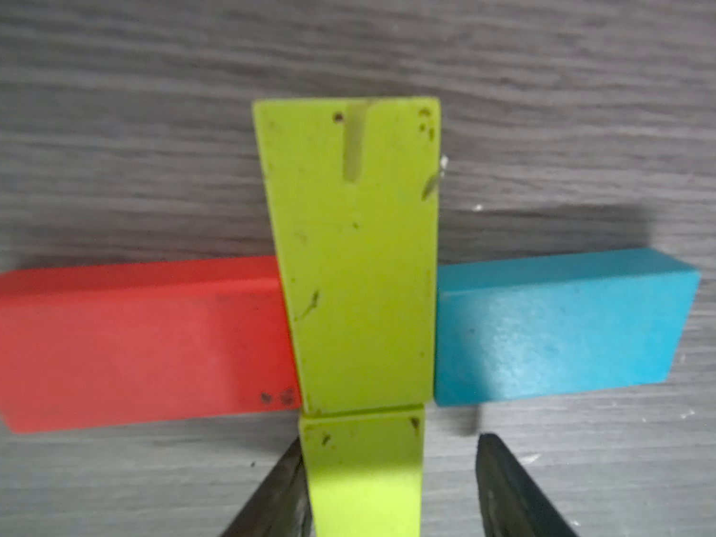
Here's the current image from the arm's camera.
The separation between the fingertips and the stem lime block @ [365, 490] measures 0.6 inches.
